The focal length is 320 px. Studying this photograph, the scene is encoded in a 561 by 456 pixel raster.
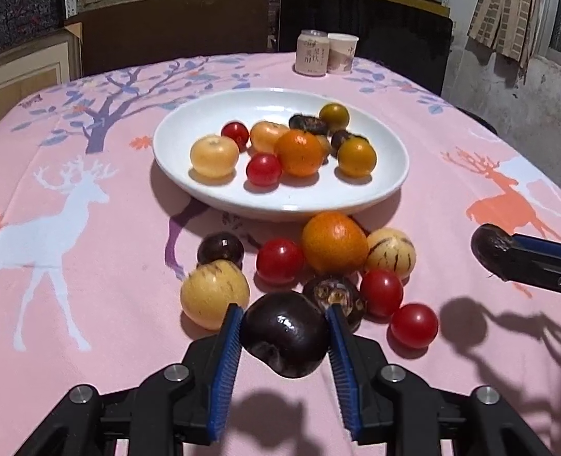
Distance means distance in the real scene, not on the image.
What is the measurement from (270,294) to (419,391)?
64mm

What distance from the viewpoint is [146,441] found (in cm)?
5.2

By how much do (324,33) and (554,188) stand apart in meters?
0.511

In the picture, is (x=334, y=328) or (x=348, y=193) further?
(x=348, y=193)

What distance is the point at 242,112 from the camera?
0.385 meters

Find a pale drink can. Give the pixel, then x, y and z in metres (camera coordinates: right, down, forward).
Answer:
[313, 52], at (0.063, -0.342, 0.553)

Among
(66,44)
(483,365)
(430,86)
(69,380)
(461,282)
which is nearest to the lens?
(69,380)

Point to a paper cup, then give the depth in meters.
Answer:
(343, 52), 0.577 meters

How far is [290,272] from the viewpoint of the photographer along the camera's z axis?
204 millimetres

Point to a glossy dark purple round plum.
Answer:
[286,335]

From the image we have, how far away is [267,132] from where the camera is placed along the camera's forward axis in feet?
0.995

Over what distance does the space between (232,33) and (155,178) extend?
1.215 meters

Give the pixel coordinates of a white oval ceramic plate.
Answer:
(283, 205)

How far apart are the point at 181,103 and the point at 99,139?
5.57 inches

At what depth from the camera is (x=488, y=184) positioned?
345 mm

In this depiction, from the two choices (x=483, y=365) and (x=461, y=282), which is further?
(x=461, y=282)

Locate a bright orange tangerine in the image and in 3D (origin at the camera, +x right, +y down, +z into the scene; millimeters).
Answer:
(333, 242), at (33, 9, 198)

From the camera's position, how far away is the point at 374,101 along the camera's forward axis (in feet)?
1.667

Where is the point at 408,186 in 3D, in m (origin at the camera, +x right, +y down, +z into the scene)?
(0.138, -0.045, 0.321)

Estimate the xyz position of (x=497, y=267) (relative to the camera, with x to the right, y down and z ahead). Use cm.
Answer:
(12.2, 2.2, 14.9)

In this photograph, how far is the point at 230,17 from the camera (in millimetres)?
1152

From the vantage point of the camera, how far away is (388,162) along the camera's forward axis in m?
0.316

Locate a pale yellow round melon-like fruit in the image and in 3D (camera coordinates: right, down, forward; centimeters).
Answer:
(214, 288), at (-3.6, 3.2, 16.8)
